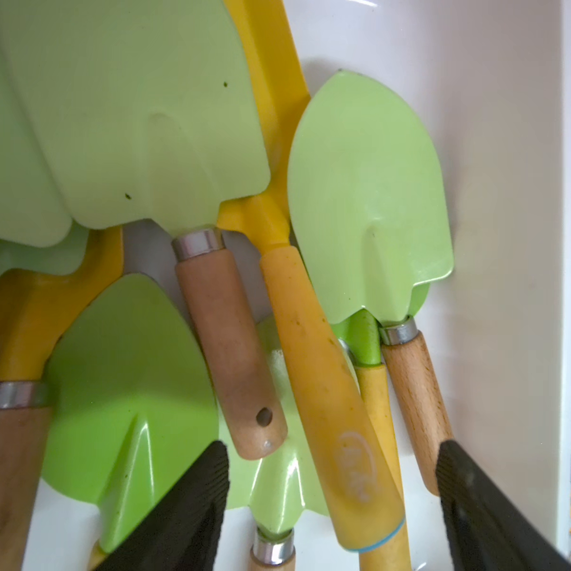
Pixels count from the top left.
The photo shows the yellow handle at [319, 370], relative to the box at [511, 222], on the left.
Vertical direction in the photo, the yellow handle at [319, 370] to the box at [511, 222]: up.
